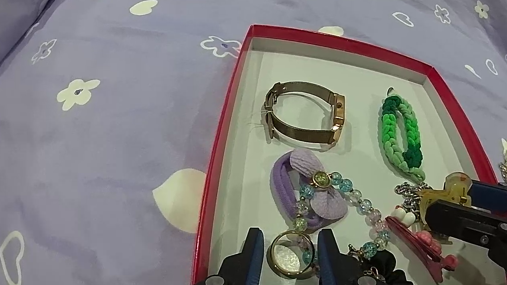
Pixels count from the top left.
How wide is the watch, for grasping purposes, in cm?
Answer:
Approximately 5.7 cm.
